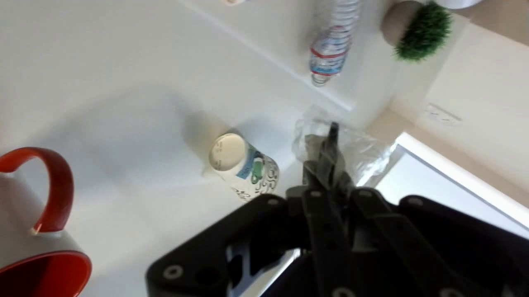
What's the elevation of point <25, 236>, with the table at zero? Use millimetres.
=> Its height is 94 millimeters.
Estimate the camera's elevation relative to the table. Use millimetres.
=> The camera is at 242 millimeters.
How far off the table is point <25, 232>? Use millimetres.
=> It's 90 millimeters up.
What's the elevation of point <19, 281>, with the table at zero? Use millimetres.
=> It's 80 millimeters up.
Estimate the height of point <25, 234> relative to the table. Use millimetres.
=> Its height is 92 millimeters.
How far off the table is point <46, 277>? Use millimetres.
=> It's 88 millimeters up.
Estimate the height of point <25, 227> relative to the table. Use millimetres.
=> Its height is 86 millimeters.
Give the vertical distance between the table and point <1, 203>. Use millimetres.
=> It's 55 millimeters up.
